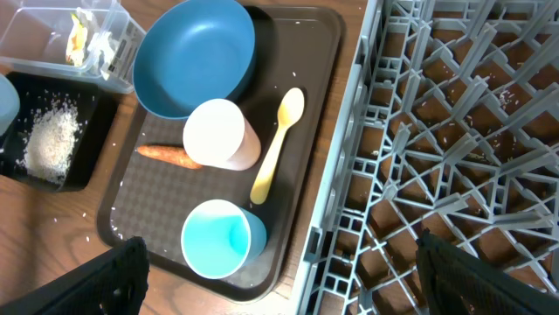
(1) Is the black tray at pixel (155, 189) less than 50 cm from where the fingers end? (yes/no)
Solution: Yes
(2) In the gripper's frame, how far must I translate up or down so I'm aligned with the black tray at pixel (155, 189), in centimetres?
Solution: Down 14.8 cm
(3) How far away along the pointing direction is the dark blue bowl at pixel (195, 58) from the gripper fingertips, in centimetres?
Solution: 41.3 cm
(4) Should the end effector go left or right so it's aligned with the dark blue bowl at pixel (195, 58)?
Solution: Left
